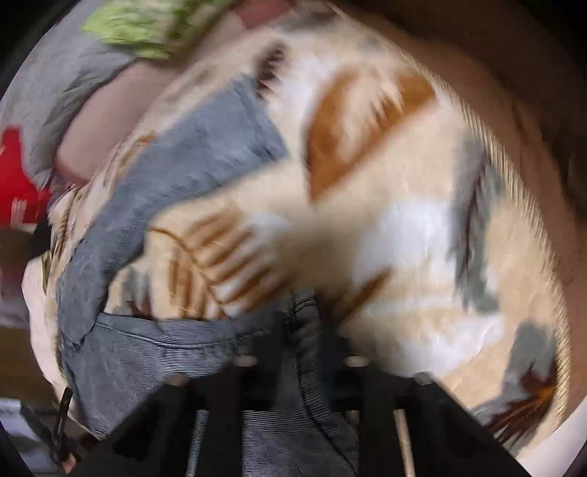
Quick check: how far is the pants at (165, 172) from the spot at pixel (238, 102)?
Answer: 0.10 m
